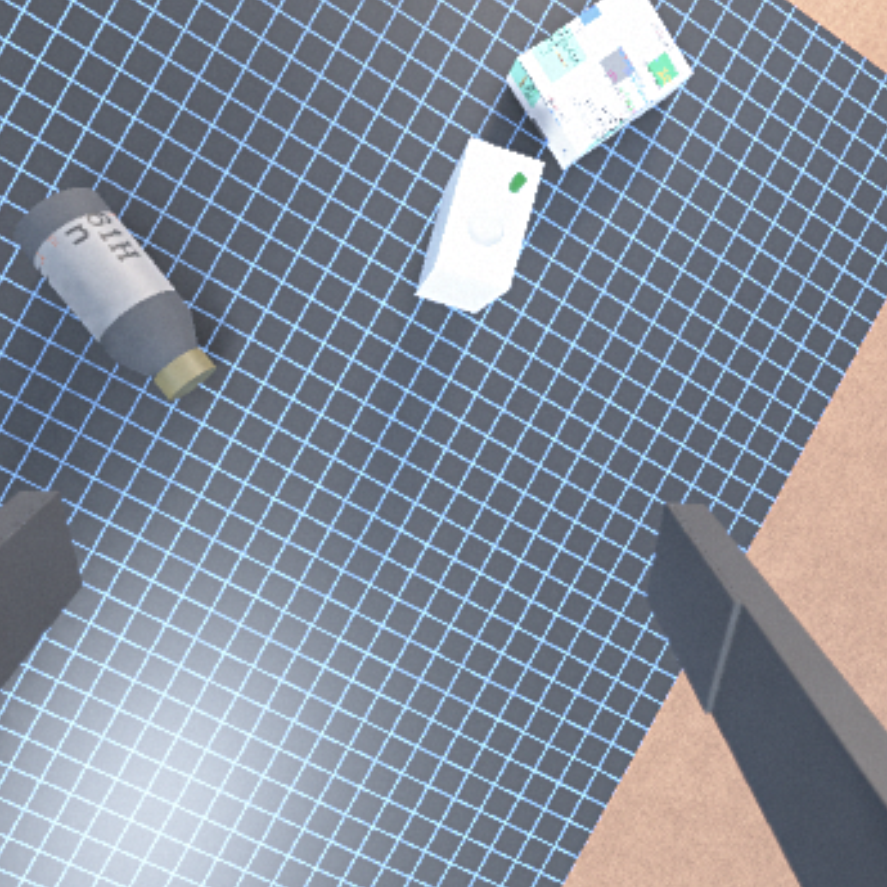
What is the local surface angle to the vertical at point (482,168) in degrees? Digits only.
90

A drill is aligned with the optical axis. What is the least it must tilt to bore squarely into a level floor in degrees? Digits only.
10

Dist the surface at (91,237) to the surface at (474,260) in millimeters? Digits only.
188

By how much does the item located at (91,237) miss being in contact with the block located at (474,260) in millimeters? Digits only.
121

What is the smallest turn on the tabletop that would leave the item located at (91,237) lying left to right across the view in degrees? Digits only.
52

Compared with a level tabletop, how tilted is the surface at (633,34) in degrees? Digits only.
0

